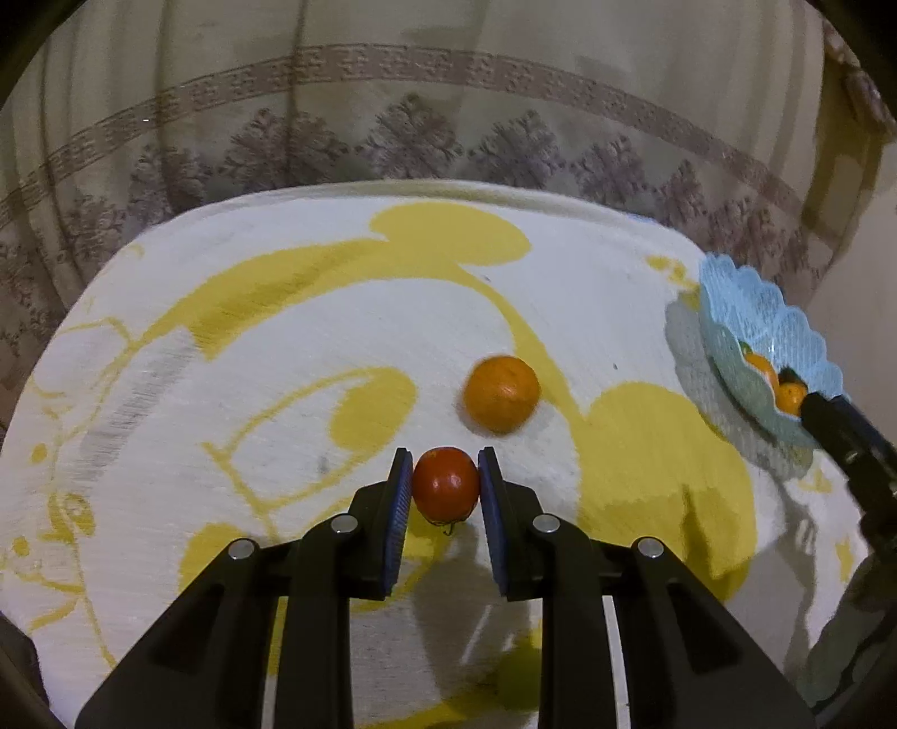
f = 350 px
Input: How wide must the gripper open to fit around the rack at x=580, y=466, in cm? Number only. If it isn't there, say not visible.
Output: not visible
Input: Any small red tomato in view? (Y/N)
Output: Y
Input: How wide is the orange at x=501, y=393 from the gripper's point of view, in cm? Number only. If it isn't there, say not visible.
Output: 3.7
